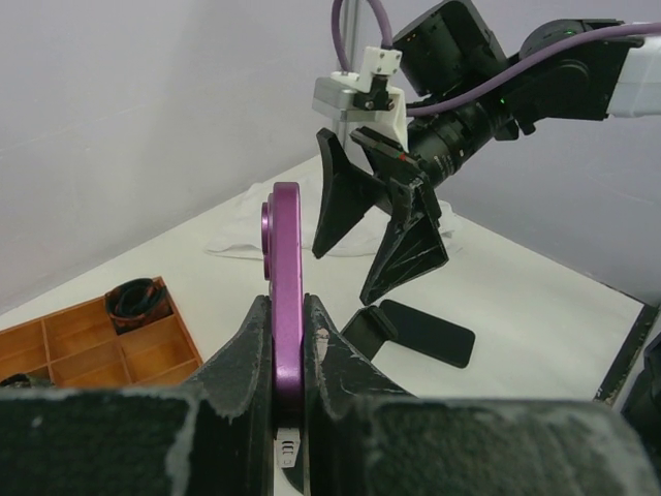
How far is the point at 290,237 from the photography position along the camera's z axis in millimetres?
120

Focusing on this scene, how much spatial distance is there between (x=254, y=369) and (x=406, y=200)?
0.843 ft

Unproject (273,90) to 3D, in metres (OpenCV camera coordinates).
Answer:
(-0.115, -0.314, 0.884)

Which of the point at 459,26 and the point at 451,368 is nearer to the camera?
the point at 459,26

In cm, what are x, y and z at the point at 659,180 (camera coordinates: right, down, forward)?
(50.6, -10.5, 72.5)

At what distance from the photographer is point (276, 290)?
112 mm

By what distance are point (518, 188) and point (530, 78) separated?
1.891 feet

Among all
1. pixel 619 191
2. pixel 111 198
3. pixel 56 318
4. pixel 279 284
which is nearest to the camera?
pixel 279 284

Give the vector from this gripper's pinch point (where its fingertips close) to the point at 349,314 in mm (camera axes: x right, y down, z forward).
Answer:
(42, 85, 551)

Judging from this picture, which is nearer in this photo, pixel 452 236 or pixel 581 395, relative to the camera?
pixel 581 395

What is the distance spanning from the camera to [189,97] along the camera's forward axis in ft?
2.451

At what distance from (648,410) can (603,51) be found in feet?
1.394

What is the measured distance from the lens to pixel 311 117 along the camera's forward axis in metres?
1.009

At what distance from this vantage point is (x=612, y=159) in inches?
29.66

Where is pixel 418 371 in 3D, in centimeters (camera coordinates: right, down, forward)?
(12.1, 17.1, 62.9)

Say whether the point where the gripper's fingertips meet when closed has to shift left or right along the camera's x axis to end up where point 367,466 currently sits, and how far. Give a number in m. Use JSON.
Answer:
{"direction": "right", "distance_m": 0.016}

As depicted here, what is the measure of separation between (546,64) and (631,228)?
0.574 m

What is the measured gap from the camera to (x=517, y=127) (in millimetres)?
396

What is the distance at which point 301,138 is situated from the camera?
1016 millimetres

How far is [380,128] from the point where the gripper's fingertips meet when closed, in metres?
0.232

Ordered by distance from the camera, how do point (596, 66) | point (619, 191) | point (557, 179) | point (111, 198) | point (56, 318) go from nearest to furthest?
point (596, 66)
point (56, 318)
point (111, 198)
point (619, 191)
point (557, 179)

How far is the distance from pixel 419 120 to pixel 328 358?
33.0 centimetres

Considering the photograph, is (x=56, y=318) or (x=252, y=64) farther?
(x=252, y=64)

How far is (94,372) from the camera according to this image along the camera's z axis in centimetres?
58.1

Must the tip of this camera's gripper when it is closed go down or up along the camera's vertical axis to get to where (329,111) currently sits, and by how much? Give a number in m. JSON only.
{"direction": "up", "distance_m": 0.119}

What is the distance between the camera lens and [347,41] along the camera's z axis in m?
0.965

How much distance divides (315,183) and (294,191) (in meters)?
0.767
